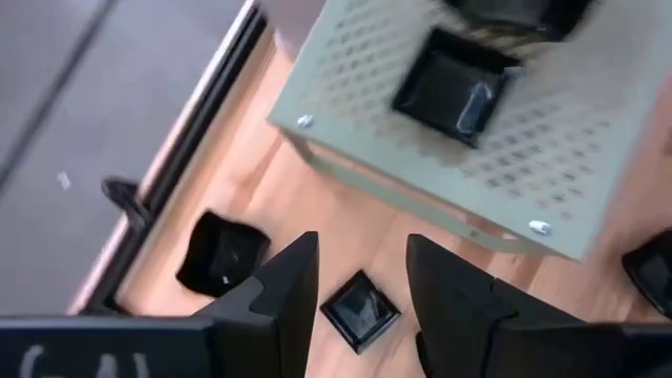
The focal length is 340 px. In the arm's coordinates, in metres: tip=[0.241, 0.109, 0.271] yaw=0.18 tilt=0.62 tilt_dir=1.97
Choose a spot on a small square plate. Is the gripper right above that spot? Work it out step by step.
Small square plate: pixel (361, 309)
Going straight down, the gripper lands at: (386, 271)
Gap right in the picture ≈ -0.027 m
Gap up in the picture ≈ -0.038 m
Picture right, in the arm's axes = (cos(yaw), sin(yaw)) = (cos(0.18), sin(0.18)) = (0.984, 0.179)
Picture up, in the arm's axes = (-sin(yaw), cos(yaw)) = (-0.179, 0.984)
Move = gap right · picture right + gap up · picture up = -0.027 · (0.984, 0.179) + (-0.038) · (-0.179, 0.984) = (-0.020, -0.042) m
Target = tip + move = (0.241, 0.109) + (-0.020, -0.042) = (0.221, 0.067) m
Length of the move = √((-0.020)² + (-0.042)²) = 0.047 m
Lined up (within 0.02 m)? 0.047 ≥ 0.02, so no
